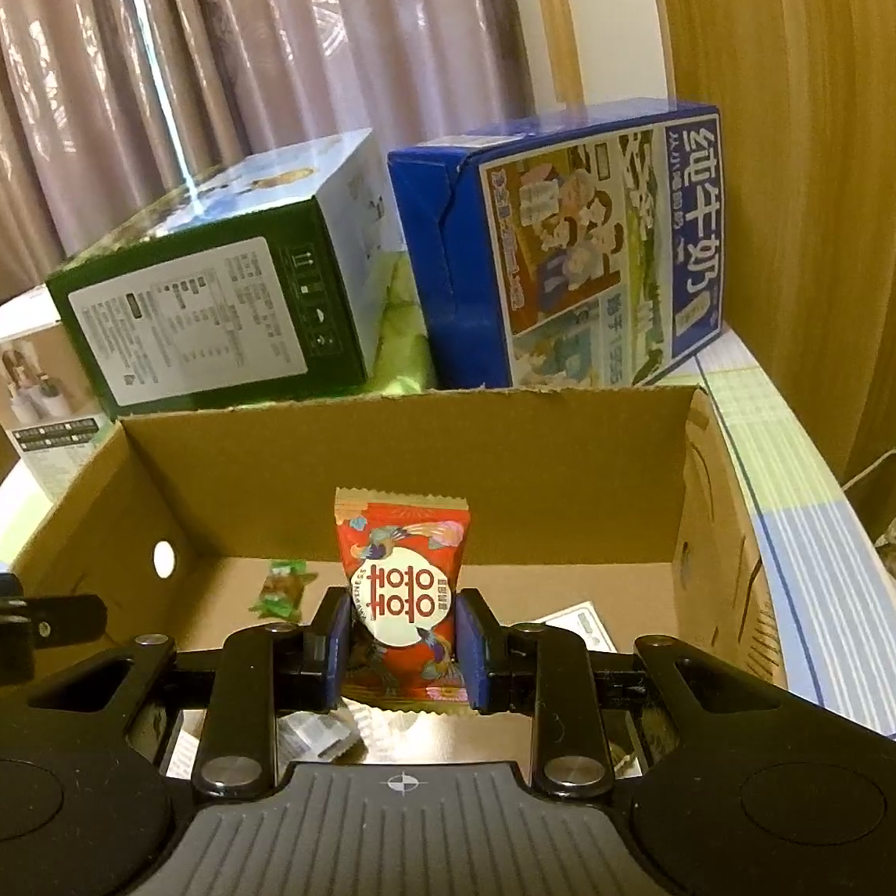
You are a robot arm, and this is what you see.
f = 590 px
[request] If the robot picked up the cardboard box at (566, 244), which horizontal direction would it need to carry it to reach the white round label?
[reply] Left
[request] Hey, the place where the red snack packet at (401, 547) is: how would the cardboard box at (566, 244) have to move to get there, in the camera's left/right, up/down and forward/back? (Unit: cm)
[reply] Left 10.6 cm, down 16.2 cm, back 19.8 cm
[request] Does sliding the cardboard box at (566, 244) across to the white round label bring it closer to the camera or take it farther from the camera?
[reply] Closer
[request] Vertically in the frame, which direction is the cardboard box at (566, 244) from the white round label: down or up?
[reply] Up
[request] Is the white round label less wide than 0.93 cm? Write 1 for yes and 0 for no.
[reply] 0
